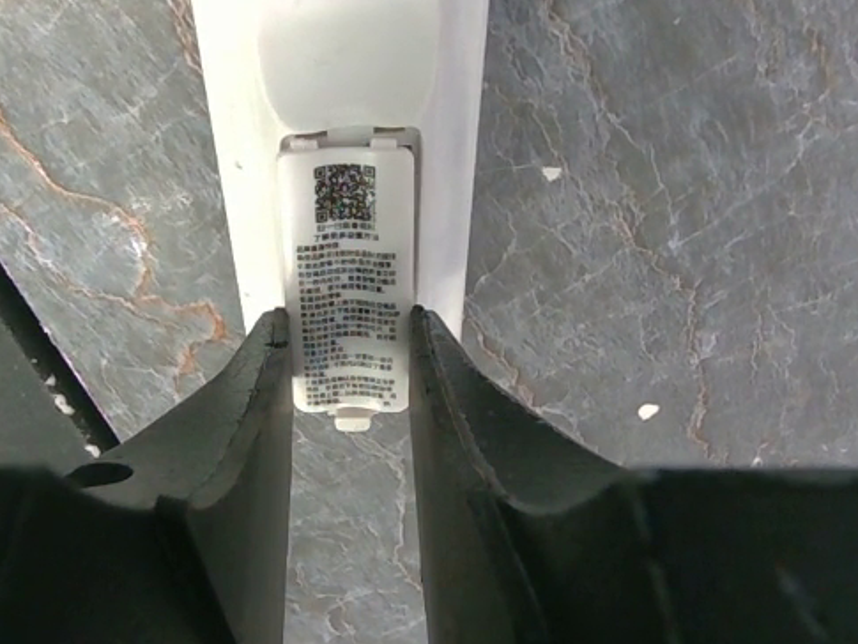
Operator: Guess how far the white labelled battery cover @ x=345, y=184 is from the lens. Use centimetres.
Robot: Close to 13.6 centimetres.
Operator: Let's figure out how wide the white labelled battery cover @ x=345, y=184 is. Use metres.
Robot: I'd put it at 0.025 metres.
